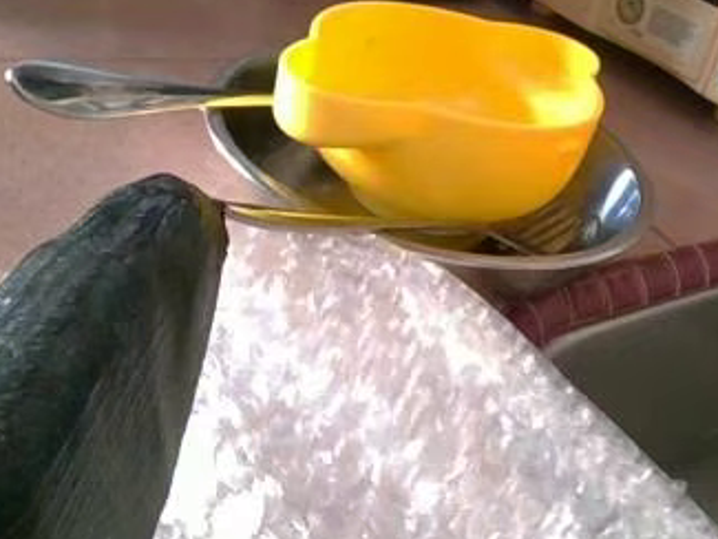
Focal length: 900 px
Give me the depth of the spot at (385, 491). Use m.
0.179 m.
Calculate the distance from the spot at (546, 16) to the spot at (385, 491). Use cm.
43.5 cm.
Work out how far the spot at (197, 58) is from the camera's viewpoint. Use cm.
40.7 cm.
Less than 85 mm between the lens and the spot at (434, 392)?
No.
